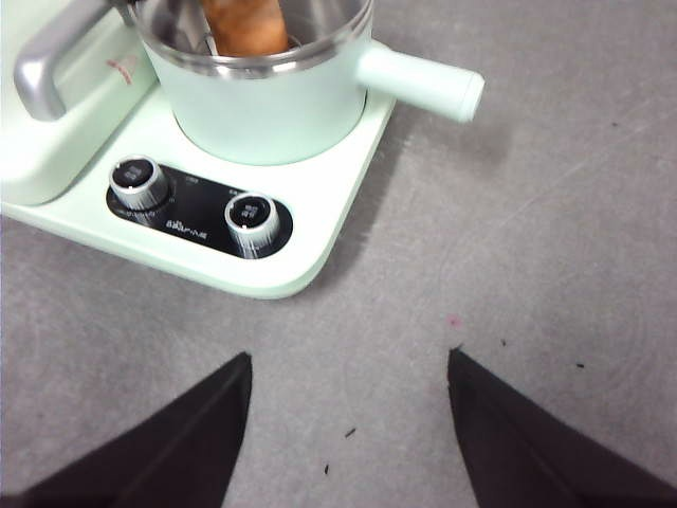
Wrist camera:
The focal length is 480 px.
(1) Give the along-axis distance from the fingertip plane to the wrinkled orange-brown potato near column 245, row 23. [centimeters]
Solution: 23.7 cm
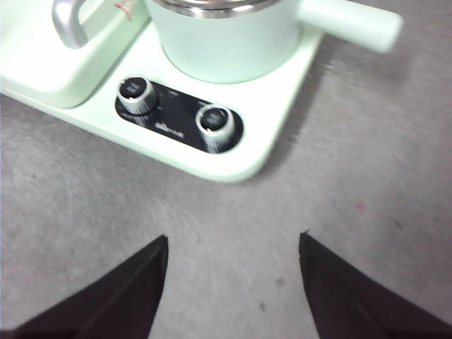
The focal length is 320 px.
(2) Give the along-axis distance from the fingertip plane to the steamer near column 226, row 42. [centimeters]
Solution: 18.5 cm
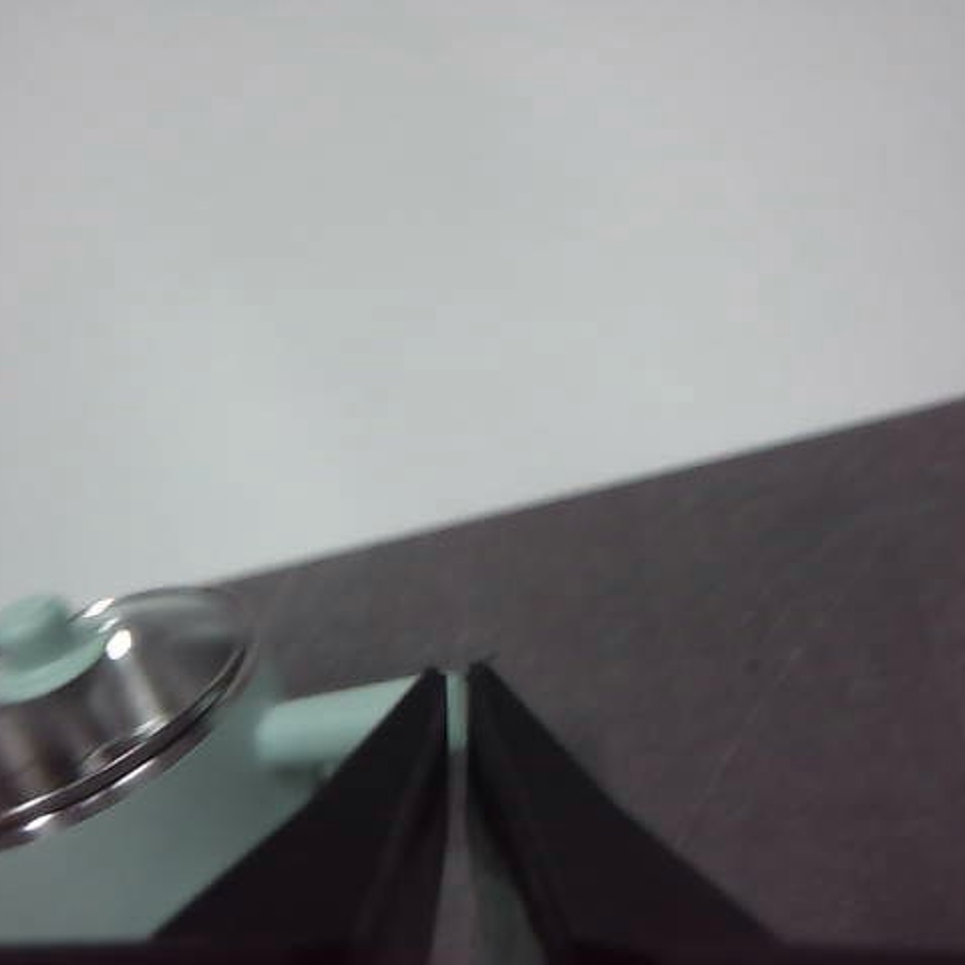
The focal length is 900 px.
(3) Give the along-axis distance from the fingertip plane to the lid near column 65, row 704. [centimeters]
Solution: 18.5 cm
